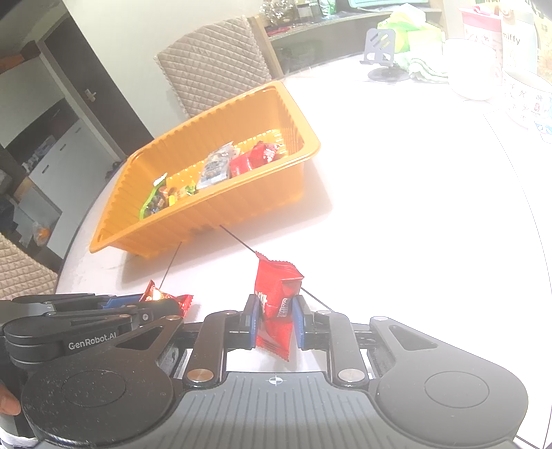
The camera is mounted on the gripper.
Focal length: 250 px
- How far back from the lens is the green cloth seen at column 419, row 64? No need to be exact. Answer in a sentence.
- From where the picture was taken, the green cloth seen at column 419, row 64 is about 0.32 m away.
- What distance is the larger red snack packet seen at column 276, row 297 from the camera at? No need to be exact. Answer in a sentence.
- From the viewpoint of this photo, the larger red snack packet seen at column 276, row 297 is 0.14 m away.
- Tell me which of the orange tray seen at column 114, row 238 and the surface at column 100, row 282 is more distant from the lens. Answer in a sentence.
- From the camera's viewpoint, the farther of the orange tray seen at column 114, row 238 and the surface at column 100, row 282 is the surface at column 100, row 282.
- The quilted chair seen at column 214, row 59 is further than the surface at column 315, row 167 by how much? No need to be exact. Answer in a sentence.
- The extra depth of the quilted chair seen at column 214, row 59 over the surface at column 315, row 167 is 0.61 m.
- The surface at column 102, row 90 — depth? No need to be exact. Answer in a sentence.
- Relative to the camera, the surface at column 102, row 90 sits at a depth of 2.08 m.
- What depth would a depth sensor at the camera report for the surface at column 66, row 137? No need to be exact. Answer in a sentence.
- The distance between the lens and the surface at column 66, row 137 is 1.87 m.
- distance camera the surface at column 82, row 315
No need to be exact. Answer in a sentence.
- The distance between the lens and the surface at column 82, row 315 is 0.12 m.
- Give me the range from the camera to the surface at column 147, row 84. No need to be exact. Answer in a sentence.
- The surface at column 147, row 84 sits 1.07 m from the camera.
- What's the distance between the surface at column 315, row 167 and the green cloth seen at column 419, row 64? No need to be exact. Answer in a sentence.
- The distance of the surface at column 315, row 167 from the green cloth seen at column 419, row 64 is about 0.30 m.
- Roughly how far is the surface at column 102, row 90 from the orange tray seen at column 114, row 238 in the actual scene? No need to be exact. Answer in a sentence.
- The distance separating the surface at column 102, row 90 and the orange tray seen at column 114, row 238 is roughly 3.10 m.
